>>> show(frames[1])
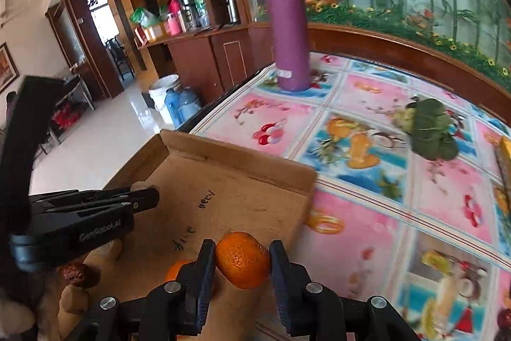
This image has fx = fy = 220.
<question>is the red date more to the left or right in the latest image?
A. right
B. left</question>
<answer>B</answer>
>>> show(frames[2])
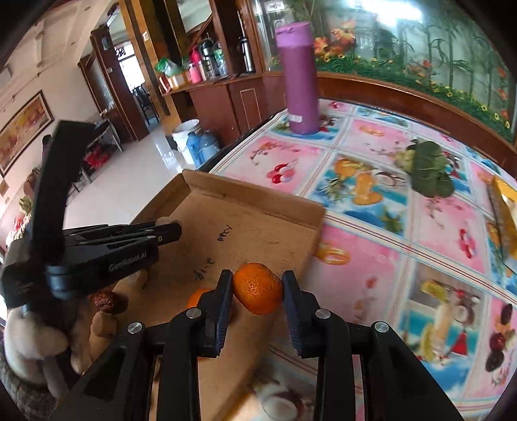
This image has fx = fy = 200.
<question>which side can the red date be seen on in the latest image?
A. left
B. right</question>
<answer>A</answer>
